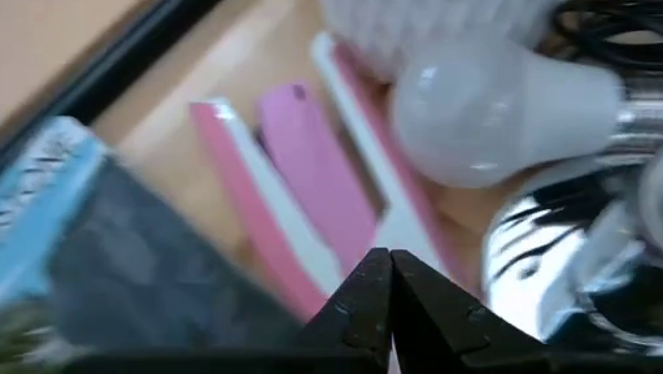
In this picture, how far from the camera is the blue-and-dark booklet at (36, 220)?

22.1 cm

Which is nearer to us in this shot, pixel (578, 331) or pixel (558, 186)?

pixel (578, 331)

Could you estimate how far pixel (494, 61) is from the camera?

14.6 cm

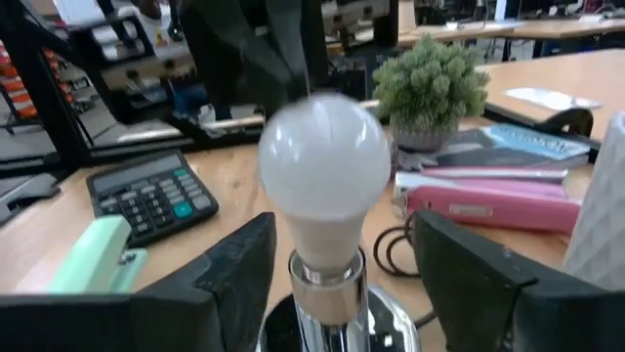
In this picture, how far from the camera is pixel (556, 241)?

27.0 cm

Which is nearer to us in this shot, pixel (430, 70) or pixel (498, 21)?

pixel (430, 70)

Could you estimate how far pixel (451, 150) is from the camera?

44.4 cm

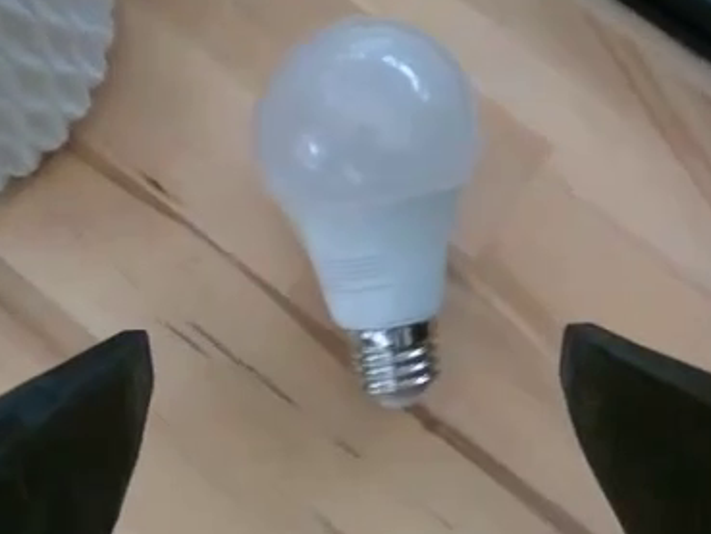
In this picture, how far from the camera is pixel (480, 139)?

20.2 cm

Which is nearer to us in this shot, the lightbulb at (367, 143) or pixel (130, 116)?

the lightbulb at (367, 143)

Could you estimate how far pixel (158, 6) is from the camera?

19.7 cm

